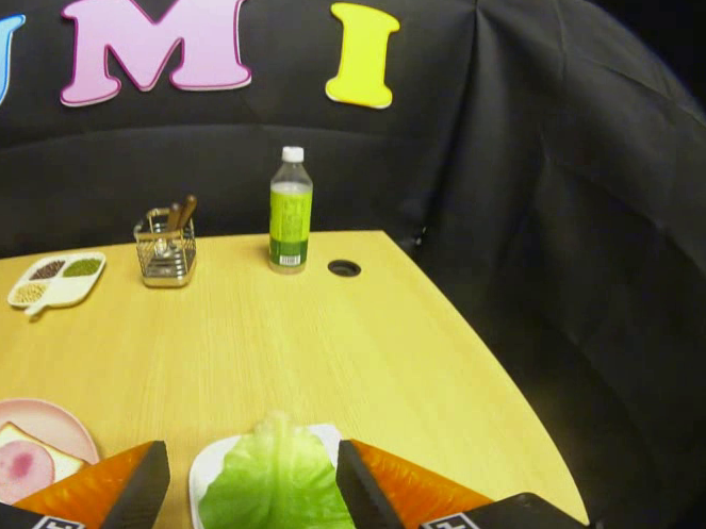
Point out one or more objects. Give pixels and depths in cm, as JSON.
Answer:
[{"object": "pale wood-grain tabletop", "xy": [229, 346], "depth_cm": 37.0}, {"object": "green-labelled bottle", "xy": [289, 211], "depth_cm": 49.2}, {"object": "white tray", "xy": [207, 473], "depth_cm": 21.1}, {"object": "greens", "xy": [273, 493], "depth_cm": 19.7}]

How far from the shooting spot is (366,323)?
447mm

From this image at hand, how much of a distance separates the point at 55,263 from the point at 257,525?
1.928 ft

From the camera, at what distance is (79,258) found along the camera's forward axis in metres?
0.477

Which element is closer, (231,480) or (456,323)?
(231,480)

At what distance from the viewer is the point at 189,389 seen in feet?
0.984

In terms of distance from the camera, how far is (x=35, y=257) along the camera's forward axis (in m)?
0.510

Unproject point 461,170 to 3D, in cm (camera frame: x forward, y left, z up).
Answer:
(93.2, -32.0, 30.5)

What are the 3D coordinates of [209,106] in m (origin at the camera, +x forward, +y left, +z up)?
(0.572, 0.249, 0.361)

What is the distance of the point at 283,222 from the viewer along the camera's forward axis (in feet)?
1.646

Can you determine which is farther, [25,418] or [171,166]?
[171,166]

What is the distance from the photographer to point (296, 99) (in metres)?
0.646

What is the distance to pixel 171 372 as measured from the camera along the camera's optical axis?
1.034 ft

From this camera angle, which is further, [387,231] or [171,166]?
[387,231]

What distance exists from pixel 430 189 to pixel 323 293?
2.016 ft

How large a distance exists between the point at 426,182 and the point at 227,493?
0.927 m

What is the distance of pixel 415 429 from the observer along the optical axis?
0.296 m

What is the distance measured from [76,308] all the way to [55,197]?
32.9 centimetres
